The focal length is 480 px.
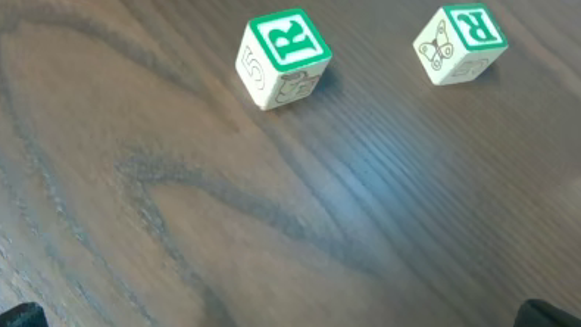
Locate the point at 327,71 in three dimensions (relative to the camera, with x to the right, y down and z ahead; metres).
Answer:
(0.018, -0.047, 0.245)

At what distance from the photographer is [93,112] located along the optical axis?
0.199 m

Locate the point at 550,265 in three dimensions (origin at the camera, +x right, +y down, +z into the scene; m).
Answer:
(0.124, 0.049, 0.231)

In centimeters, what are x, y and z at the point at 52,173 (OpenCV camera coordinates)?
(-9.3, 0.4, 18.3)

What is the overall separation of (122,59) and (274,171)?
0.086m

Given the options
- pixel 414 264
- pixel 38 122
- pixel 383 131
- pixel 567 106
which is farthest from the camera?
pixel 567 106

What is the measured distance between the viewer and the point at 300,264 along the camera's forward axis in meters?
0.195

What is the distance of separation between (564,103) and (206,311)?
0.783ft

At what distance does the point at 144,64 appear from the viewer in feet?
0.709

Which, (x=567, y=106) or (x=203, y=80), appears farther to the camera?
(x=567, y=106)

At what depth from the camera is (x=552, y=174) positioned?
0.257 metres

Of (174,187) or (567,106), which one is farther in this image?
(567,106)

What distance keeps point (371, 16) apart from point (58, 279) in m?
0.207

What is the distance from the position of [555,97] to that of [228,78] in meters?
0.195

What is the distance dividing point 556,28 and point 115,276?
1.006 ft

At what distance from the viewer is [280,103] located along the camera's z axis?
0.223 metres

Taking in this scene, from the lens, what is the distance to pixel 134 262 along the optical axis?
17.7 centimetres

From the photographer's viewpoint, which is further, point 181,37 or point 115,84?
point 181,37

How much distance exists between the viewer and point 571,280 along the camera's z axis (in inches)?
9.07

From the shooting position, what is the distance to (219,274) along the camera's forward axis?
0.184 m

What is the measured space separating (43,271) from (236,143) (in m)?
0.092

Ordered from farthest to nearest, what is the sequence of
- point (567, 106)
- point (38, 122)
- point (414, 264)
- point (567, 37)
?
point (567, 37)
point (567, 106)
point (414, 264)
point (38, 122)

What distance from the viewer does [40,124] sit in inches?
7.48
